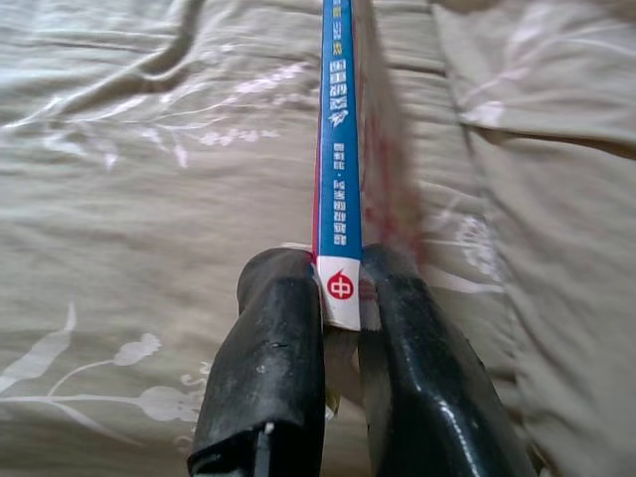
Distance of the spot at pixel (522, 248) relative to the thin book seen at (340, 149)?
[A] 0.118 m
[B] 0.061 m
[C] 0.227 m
C

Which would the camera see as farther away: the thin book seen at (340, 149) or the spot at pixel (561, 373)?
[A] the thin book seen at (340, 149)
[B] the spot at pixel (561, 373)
B

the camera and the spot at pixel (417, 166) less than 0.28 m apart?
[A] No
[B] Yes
A

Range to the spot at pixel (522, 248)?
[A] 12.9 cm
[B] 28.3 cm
B

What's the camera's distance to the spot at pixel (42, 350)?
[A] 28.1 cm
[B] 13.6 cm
A

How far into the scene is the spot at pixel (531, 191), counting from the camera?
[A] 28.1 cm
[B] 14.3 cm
A

